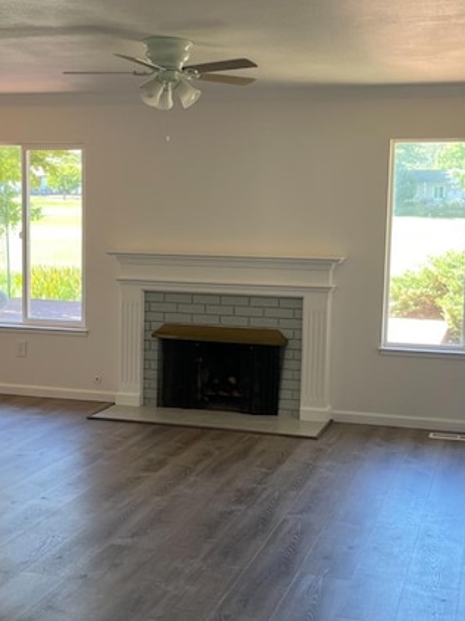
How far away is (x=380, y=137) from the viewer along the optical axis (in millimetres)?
6397

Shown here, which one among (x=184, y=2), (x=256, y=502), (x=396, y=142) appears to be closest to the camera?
(x=184, y=2)

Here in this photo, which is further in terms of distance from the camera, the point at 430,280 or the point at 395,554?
the point at 430,280

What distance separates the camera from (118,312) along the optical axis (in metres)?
6.97

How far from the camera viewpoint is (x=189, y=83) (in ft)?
16.9

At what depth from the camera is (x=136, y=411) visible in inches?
263

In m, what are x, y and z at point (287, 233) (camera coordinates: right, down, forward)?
(0.41, -0.58, 6.62)

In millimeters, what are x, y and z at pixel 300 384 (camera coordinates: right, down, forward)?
(510, 557, 6598)

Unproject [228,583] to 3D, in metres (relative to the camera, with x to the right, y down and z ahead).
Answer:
(-0.02, 1.11, 3.57)

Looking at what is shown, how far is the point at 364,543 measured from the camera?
409cm

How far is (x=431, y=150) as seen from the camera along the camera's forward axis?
642cm

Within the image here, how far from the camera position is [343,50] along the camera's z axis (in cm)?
490

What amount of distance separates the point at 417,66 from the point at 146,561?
11.2 feet

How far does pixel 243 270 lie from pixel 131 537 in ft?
9.72

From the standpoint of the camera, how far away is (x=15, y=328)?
7246 mm

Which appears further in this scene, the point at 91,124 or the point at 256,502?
the point at 91,124

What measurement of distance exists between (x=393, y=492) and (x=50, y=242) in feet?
12.1

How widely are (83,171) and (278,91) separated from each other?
1706 mm

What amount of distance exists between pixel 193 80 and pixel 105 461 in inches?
96.2

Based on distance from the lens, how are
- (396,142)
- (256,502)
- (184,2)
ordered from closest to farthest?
(184,2), (256,502), (396,142)

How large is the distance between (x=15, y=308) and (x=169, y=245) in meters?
1.50

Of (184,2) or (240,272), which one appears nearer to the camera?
(184,2)

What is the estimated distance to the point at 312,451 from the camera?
5.75m
